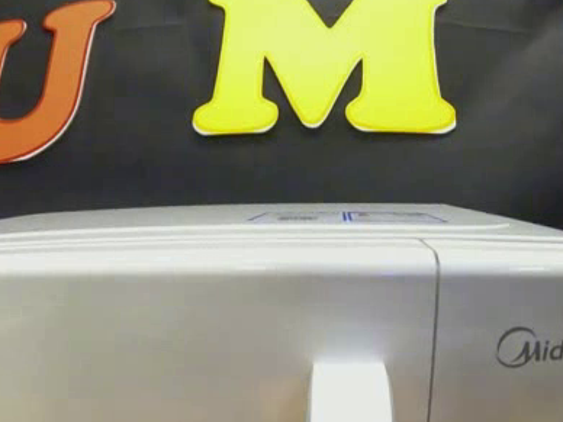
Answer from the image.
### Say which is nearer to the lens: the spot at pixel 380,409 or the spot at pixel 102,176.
the spot at pixel 380,409

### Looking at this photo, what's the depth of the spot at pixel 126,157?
approx. 602 mm

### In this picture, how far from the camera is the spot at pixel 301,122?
approx. 604 mm

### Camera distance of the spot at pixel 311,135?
approx. 601 mm

